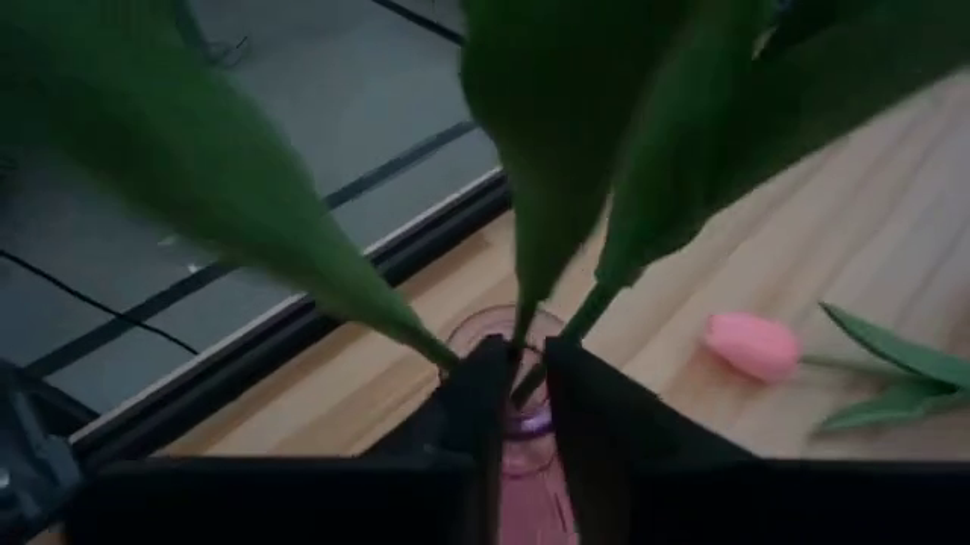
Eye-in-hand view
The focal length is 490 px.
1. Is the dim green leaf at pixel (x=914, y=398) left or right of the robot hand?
right
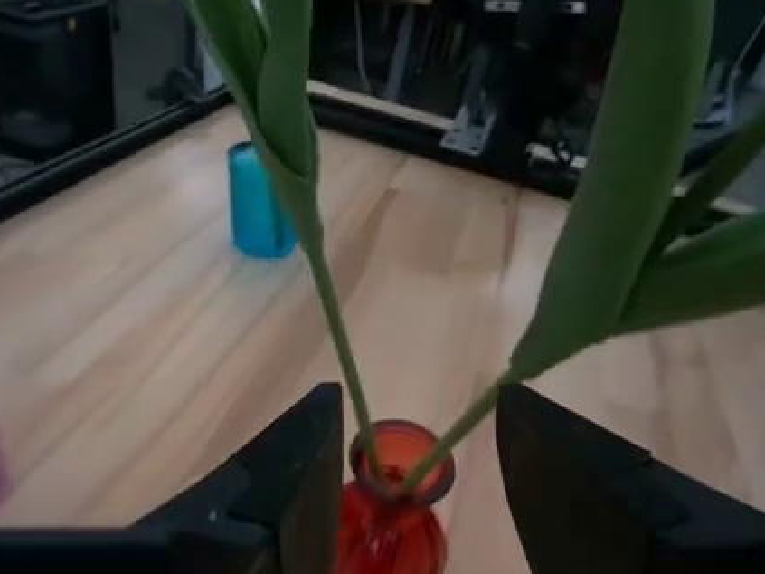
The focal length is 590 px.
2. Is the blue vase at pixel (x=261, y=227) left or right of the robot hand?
left
